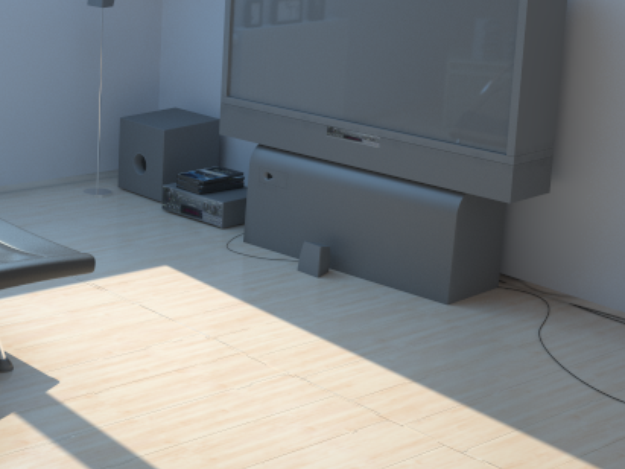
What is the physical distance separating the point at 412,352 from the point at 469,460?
3.13 ft

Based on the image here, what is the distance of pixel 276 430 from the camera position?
4.53 meters

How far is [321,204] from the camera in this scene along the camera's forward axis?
20.7 feet

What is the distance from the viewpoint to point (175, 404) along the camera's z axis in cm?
467

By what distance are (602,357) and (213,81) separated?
118 inches

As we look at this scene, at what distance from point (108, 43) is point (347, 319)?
271 centimetres

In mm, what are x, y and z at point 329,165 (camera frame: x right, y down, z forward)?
(76, -323, 6292)

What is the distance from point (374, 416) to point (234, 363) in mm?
646

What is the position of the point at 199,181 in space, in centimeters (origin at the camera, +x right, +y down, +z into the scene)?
(-58, -27, 693)

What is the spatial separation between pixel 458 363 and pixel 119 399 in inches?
53.1

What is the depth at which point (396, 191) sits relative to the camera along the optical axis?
19.8ft

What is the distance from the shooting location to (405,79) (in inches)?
234

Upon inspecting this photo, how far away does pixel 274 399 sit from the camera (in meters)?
4.78

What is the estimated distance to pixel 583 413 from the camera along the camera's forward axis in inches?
192

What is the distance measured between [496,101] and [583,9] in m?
0.56

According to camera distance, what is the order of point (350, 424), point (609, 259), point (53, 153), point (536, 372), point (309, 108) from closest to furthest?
point (350, 424) → point (536, 372) → point (609, 259) → point (309, 108) → point (53, 153)

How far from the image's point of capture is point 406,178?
6004 mm

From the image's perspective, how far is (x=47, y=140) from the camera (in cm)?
742

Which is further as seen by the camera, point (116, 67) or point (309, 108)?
point (116, 67)

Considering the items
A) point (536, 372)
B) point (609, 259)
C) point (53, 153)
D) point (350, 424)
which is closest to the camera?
point (350, 424)

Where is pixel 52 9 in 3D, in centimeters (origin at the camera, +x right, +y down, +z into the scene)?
(-142, -123, 724)

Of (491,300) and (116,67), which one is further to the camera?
(116,67)

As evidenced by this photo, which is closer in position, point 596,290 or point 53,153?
point 596,290
